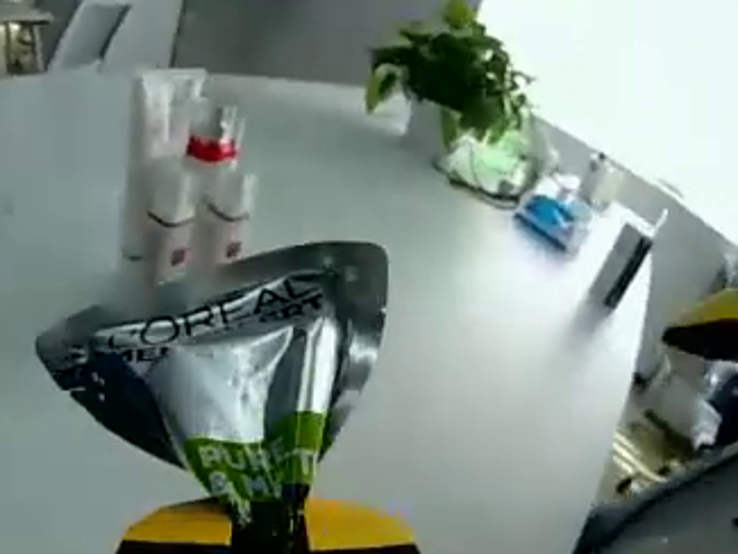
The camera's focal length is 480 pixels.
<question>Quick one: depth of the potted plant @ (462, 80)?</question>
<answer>1.00 m.</answer>
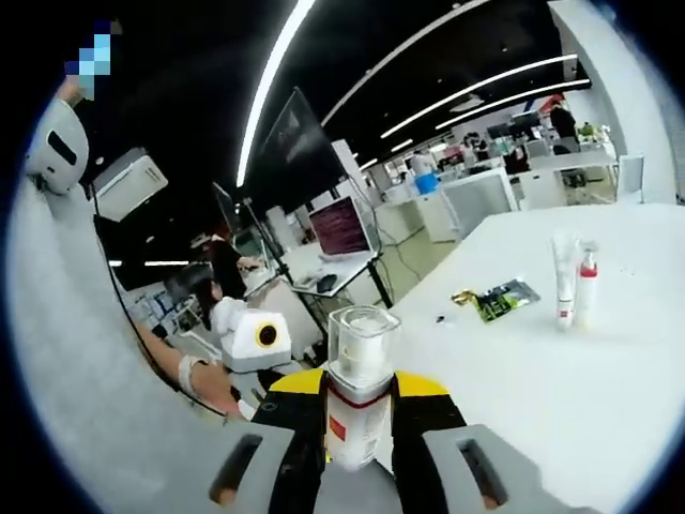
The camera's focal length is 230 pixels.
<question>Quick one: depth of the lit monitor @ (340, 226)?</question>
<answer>0.90 m.</answer>
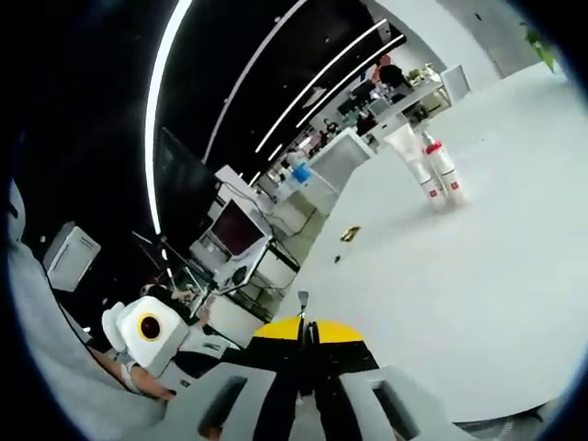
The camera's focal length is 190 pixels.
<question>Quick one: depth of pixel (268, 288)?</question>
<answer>2.32 m.</answer>
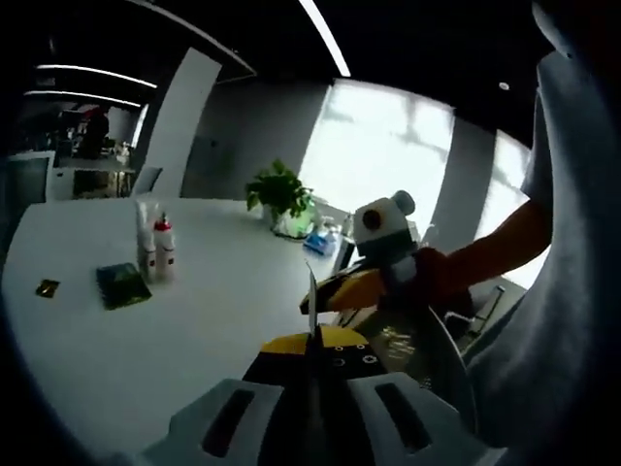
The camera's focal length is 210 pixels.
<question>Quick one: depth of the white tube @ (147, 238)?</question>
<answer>0.33 m.</answer>
